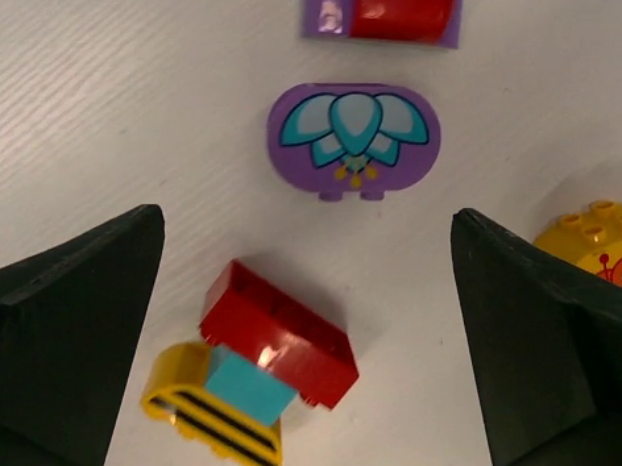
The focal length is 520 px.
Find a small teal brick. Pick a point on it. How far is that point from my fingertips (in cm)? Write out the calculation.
Where the fingertips would meet: at (302, 218), depth ≈ 14.9 cm
Small teal brick: at (237, 382), depth ≈ 19.4 cm
Forward = object depth - fingertip depth = 19.4 - 14.9 = 4.5 cm
Right of the fingertips ≈ -2.6 cm
Down from the fingertips ≈ 6.7 cm
Total distance = sqrt(forward^2 + right^2 + down^2) = sqrt(4.5^2 + (-2.6)^2 + 6.7^2) = 8.5 cm
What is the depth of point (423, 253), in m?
0.226
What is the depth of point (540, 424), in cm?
8.7
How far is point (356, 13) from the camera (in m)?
0.170
